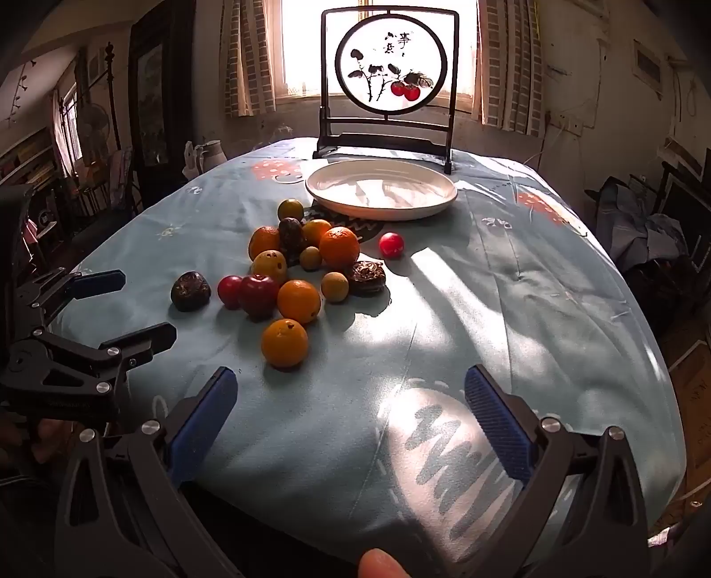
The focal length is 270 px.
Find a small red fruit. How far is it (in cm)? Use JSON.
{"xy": [228, 287], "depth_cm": 24.3}
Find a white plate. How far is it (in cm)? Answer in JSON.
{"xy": [378, 189], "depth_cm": 46.5}
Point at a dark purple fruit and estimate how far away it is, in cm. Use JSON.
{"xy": [191, 291], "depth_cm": 24.3}
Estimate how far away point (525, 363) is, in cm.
19.0
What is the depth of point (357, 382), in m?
0.185
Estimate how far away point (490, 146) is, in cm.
104.1
